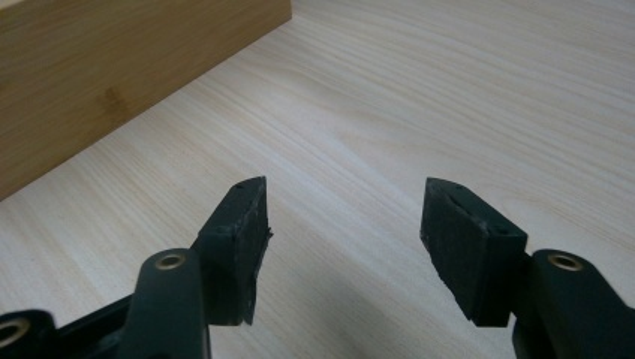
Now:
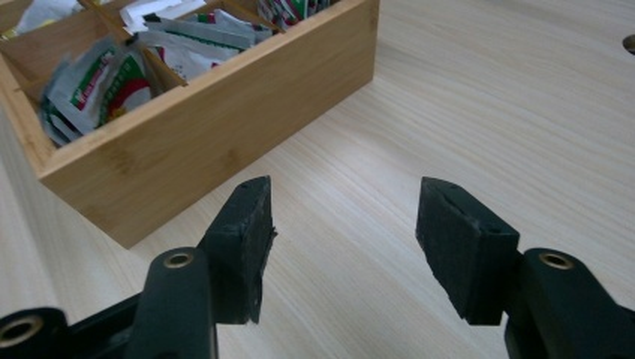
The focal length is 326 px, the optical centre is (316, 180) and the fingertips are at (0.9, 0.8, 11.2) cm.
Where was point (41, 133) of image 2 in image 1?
out of view
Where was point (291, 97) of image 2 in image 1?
[183, 28]
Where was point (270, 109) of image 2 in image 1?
[156, 41]
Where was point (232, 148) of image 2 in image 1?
[112, 87]
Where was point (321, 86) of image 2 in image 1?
[222, 17]
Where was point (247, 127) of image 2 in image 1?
[128, 62]
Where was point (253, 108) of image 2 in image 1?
[130, 36]
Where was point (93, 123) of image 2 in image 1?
out of view
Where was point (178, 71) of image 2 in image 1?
out of view
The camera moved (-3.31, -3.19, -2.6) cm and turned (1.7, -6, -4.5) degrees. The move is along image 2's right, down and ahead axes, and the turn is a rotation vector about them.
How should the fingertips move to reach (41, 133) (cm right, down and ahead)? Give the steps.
Same point in image 1: out of view, so can't triangulate
Depth ≈ 15.8 cm
Right of the camera ≈ -13.5 cm
Down from the camera ≈ -2.3 cm
Offset = (right, down, depth) - fingertips = (-13.5, -2.3, 15.8) - (0.9, 0.8, 11.2) = (-14.4, -3.1, 4.6) cm
Between the fingers? no
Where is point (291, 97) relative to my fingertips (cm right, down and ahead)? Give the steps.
Same point in image 1: (183, 28)
Lens distortion: small
With the camera's turn undone = (183, 28) rotated by (-1.7, 6, 4.5) degrees = (234, 36)
Parallax in y = 36 - 97 = -61 px
Pixels from centre = 36 - 180 = -144 px
Depth = (focal length * move down - pixels from centre * move ahead) / parallax = (326 * (-3.19) - (-144) * (-2.6)) / (-61) = (-1039.94 - 374.4) / (-61) = -1414.34 / (-61) = 23.2 cm
Right of the camera = (x - centre x) * depth / focal length = (291 - 316) * 23.2 / 326 = -1.8 cm
Down from the camera = (y - centre y) * depth / focal length = (97 - 180) * 23.2 / 326 = -5.9 cm
Offset = (right, down, depth) - fingertips = (-1.8, -5.9, 23.2) - (0.9, 0.8, 11.2) = (-2.7, -6.7, 12.0) cm
Between the fingers? no
